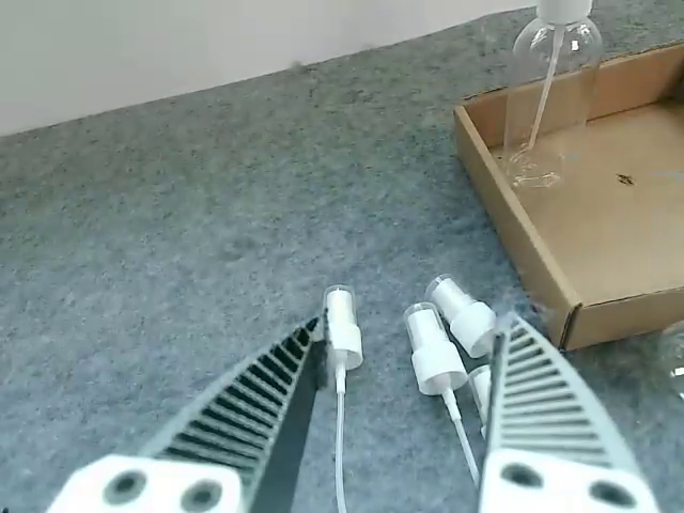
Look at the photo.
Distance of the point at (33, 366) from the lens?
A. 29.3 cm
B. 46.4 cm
A.
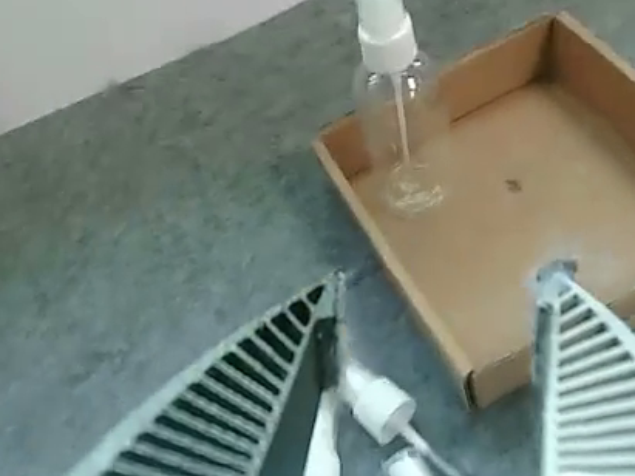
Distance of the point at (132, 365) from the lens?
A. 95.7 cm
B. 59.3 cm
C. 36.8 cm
C.
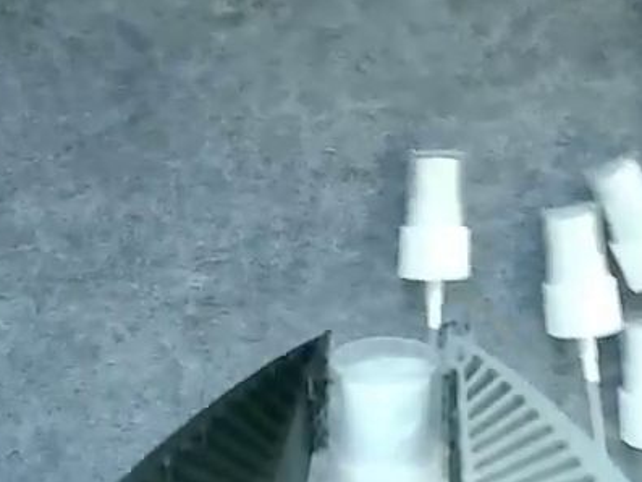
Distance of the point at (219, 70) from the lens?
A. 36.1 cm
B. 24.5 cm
B.
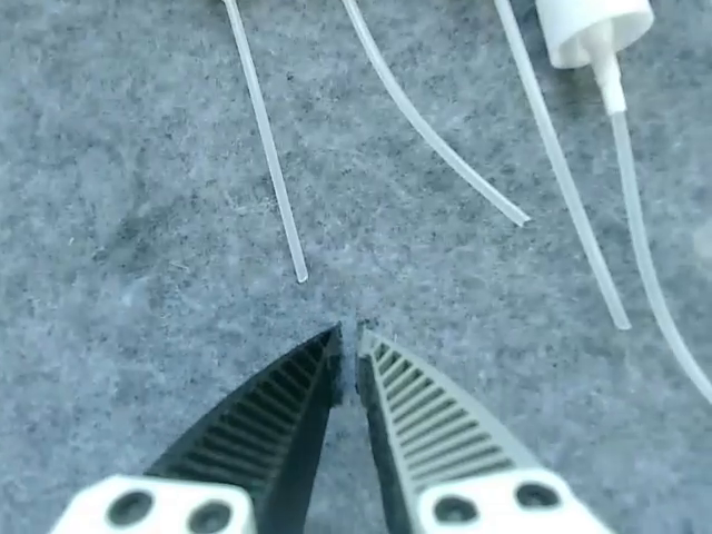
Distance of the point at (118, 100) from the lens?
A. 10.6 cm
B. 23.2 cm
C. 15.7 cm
C.
